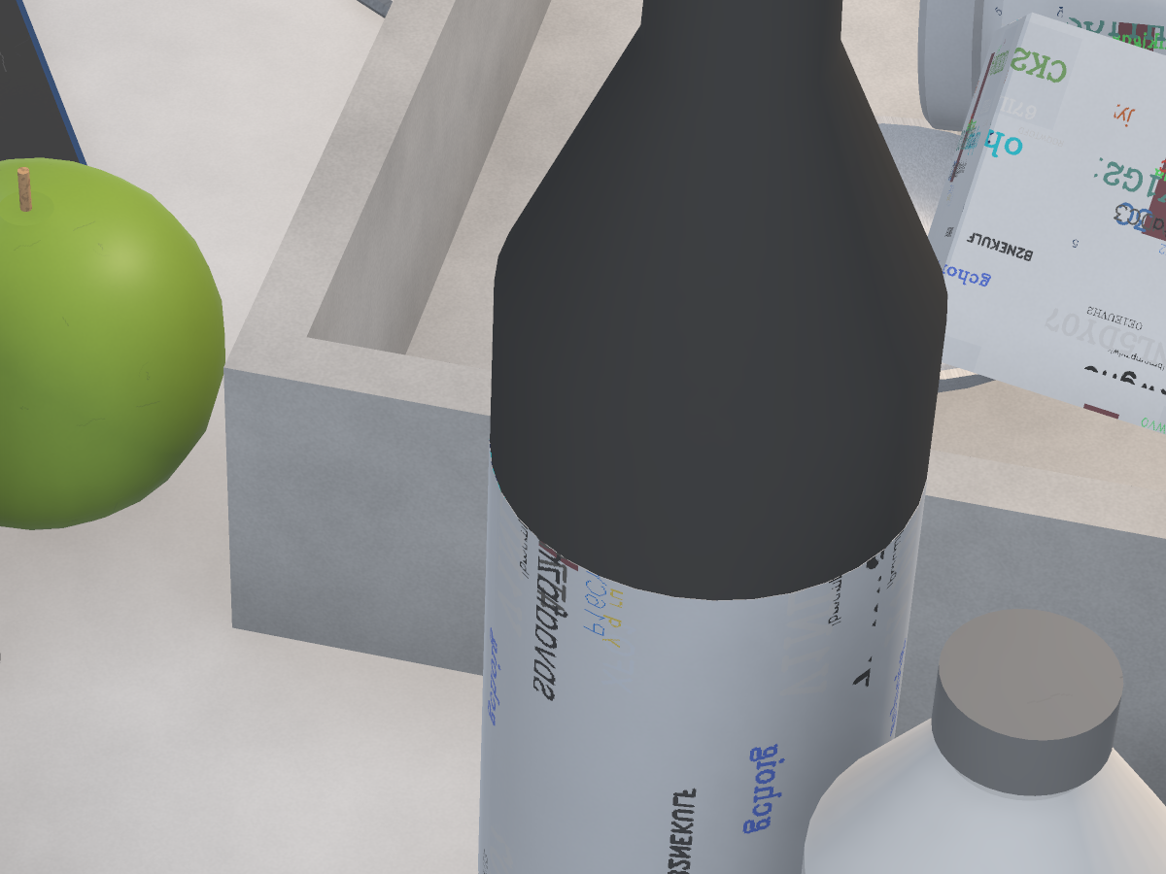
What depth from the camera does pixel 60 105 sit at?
989mm

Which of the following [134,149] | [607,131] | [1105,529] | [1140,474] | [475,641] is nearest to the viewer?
[607,131]

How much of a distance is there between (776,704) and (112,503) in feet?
0.744

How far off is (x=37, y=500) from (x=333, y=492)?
0.222ft

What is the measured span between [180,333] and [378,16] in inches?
8.08

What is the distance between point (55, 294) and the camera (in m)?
0.837

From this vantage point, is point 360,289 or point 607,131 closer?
point 607,131

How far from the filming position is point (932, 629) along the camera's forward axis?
0.818 meters

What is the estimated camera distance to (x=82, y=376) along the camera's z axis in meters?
0.837

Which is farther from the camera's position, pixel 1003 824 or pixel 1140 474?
pixel 1140 474

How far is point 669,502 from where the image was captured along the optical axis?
64.8cm

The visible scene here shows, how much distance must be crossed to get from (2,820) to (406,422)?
0.385ft

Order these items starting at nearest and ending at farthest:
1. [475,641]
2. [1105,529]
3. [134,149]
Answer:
[1105,529] → [475,641] → [134,149]

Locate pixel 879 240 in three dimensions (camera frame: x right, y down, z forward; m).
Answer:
(0.048, -0.032, 0.640)

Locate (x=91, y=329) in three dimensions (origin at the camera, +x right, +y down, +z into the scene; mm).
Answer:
(-103, -23, 837)

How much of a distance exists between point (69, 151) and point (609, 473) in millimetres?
358

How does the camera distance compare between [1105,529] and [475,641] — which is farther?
[475,641]

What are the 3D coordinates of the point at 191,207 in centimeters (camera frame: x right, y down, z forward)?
(-9.6, -5.6, 97.3)

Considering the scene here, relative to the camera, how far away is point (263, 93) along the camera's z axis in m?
1.008

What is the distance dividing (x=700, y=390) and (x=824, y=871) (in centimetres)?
9.1

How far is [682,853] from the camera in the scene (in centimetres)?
70.4

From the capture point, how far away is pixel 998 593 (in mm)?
807

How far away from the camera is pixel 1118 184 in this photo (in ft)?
2.716
